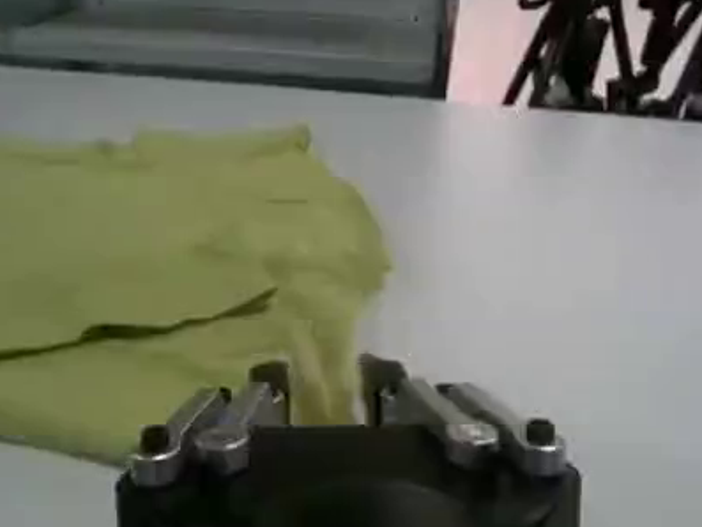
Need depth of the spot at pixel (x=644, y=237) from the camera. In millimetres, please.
388 mm.
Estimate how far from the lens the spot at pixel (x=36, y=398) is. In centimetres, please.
23.4 cm.
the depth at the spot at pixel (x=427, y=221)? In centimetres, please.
39.3 cm.
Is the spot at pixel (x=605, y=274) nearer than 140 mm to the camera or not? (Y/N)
N.
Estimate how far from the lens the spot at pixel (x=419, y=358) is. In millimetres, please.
275 mm.
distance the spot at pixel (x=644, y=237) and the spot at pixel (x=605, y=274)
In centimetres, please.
6.4 cm.
